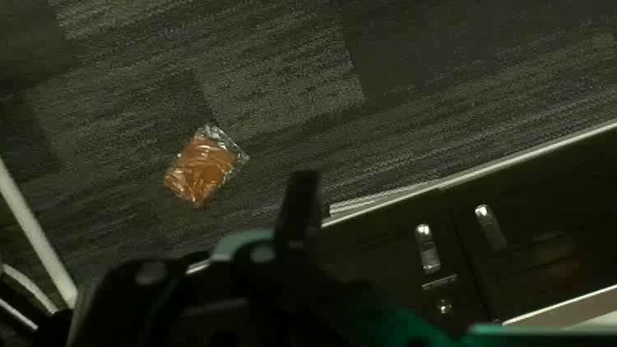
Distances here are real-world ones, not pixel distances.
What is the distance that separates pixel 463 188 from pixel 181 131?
2.027 feet

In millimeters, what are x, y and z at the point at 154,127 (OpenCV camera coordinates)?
(-324, -98, 1332)

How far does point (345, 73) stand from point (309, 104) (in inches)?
3.98

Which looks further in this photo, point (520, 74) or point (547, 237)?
point (520, 74)

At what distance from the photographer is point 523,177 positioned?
101.8 centimetres

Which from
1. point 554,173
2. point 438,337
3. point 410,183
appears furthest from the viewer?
point 410,183

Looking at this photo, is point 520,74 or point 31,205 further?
point 31,205

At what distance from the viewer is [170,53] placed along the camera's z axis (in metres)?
1.27

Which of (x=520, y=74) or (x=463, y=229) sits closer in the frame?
(x=463, y=229)

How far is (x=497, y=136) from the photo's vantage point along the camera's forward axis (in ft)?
4.26

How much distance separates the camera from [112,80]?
1.30 metres

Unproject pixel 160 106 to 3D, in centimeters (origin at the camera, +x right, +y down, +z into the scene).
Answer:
(-30.7, -14.2, 131.4)

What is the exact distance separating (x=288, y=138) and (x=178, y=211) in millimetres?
304

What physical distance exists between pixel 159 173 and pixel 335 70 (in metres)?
0.45

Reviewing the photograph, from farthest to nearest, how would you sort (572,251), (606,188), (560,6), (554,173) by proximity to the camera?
1. (560,6)
2. (554,173)
3. (606,188)
4. (572,251)

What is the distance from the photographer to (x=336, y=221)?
1.17m

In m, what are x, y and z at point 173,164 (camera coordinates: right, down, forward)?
(-0.289, -0.021, 1.357)

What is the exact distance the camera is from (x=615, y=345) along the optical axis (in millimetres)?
88

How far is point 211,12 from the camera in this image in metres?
1.24

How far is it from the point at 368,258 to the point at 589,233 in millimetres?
343

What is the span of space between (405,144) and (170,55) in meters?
0.53

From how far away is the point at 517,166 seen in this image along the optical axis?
1076 mm

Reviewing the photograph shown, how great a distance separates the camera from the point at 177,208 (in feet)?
4.57
